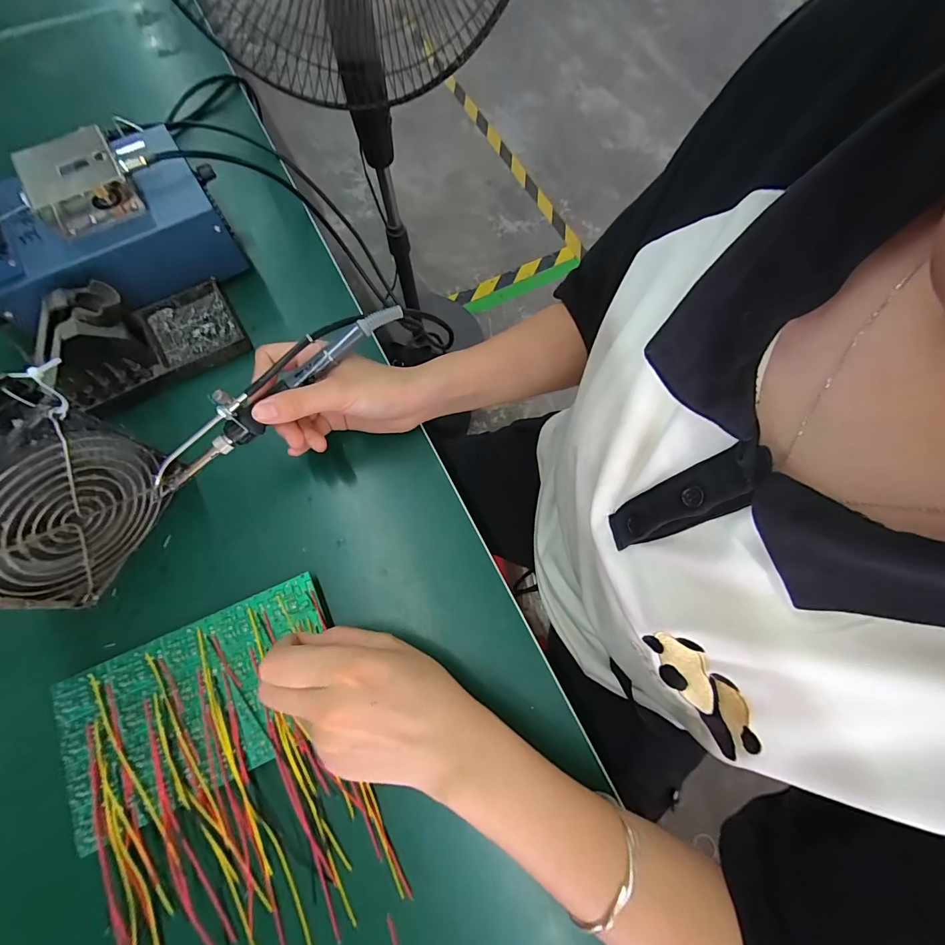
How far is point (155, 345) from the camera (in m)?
0.300
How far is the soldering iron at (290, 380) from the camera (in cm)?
28.3
